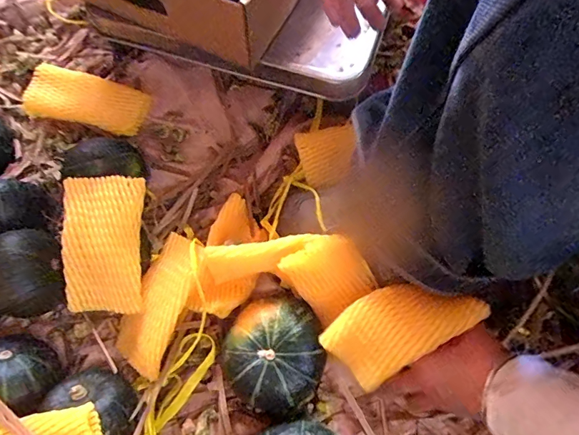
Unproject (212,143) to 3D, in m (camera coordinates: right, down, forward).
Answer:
(-0.098, -0.094, 0.524)

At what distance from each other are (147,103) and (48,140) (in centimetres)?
12.8

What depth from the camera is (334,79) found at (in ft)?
1.458

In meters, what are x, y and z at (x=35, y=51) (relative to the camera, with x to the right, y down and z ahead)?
(-0.355, -0.232, 0.575)

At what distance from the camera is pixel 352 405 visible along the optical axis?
0.432 m

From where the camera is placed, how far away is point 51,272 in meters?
0.425

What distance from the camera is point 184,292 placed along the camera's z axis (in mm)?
405

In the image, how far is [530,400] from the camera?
29.5 cm

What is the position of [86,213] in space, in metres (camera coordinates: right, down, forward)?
(-0.199, -0.004, 0.402)

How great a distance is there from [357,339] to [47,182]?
396 mm

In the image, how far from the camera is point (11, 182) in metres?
0.441

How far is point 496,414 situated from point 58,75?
1.930 ft

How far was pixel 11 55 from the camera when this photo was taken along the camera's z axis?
1.851 ft

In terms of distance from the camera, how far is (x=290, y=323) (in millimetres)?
399

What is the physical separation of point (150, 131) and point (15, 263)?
0.708 ft

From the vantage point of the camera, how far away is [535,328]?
410 mm

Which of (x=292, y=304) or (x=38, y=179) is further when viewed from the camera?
(x=38, y=179)

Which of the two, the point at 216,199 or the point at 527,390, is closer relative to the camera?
the point at 527,390

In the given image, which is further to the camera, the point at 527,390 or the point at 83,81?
the point at 83,81

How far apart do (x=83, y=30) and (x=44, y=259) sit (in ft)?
1.120

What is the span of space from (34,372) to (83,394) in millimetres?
56

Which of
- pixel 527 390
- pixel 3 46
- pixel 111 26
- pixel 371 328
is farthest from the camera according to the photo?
pixel 3 46

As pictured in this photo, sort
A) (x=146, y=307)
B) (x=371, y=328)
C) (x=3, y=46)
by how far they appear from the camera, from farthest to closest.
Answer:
(x=3, y=46) > (x=146, y=307) > (x=371, y=328)
